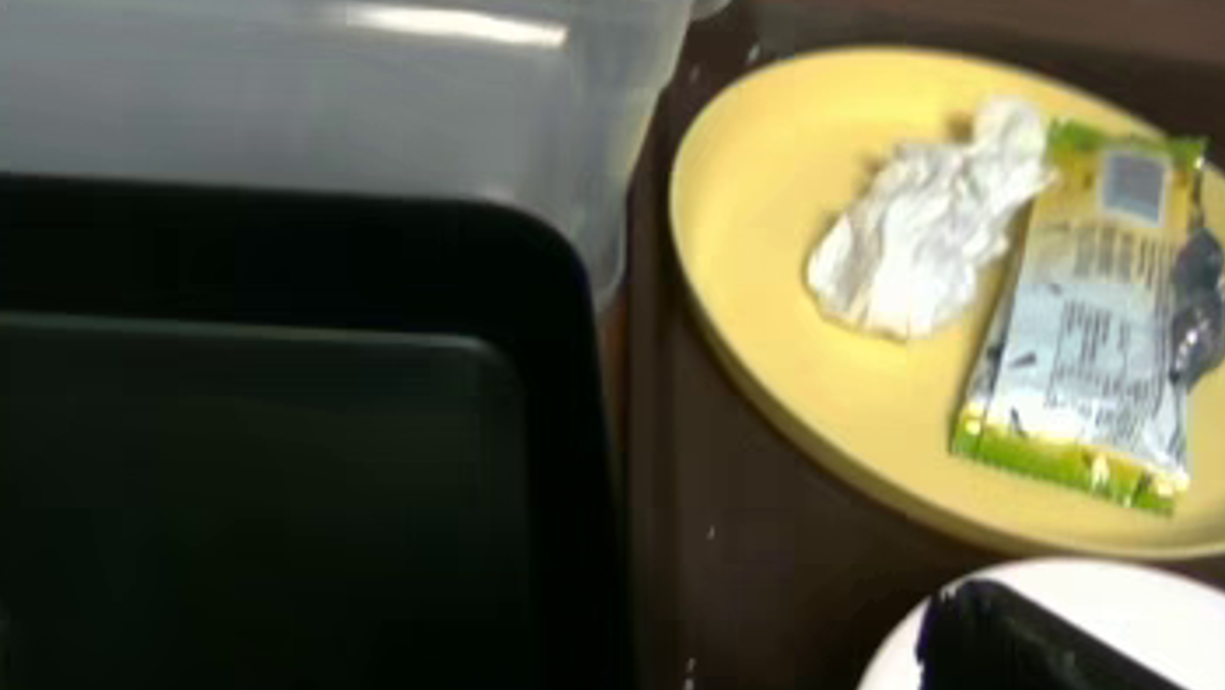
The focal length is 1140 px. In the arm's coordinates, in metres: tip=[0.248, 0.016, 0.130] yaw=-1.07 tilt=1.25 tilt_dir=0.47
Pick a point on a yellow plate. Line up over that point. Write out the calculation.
Yellow plate: pixel (789, 141)
Going straight down, the gripper lands: below the image
Error right in the image ≈ 0.116 m
Error up in the image ≈ 0.234 m
Image right, in the arm's axes = (cos(yaw), sin(yaw)) = (cos(-1.07), sin(-1.07)) = (0.480, -0.877)
Image up, in the arm's axes = (-sin(yaw), cos(yaw)) = (0.877, 0.480)
Move = error right × image right + error up × image up = 0.116 × (0.480, -0.877) + 0.234 × (0.877, 0.480) = (0.261, 0.011) m
Goal = tip + move = (0.248, 0.016) + (0.261, 0.011) = (0.509, 0.027) m
Distance to move = √(0.261² + 0.011²) = 0.261 m
Lined up before the move (within 0.02 m)? 0.261 ≥ 0.02, so no
